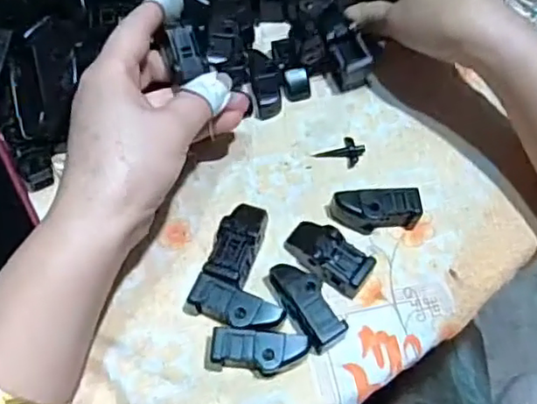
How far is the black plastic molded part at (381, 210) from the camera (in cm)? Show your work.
Edges: (329, 213), (423, 208)
Physical span ≈ 5.4 cm
Span in the image = sqrt((423 - 329)^2 + (213 - 208)^2) = 94 px
Focal length ≈ 610 px
Distance from the camera = focal length * physical span / span in the image = 610 * 5.4 / 94 = 35.0 cm
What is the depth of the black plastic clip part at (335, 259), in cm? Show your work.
Edges: (294, 228), (365, 283)
Physical span ≈ 4.9 cm
Span in the image = sqrt((365 - 294)^2 + (283 - 228)^2) = 90 px
Distance from the camera = focal length * physical span / span in the image = 610 * 4.9 / 90 = 33.2 cm
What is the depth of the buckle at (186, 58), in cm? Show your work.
Edges: (169, 25), (192, 80)
Physical span ≈ 3.2 cm
Span in the image = sqrt((192 - 169)^2 + (80 - 25)^2) = 60 px
Distance from the camera = focal length * physical span / span in the image = 610 * 3.2 / 60 = 32.5 cm
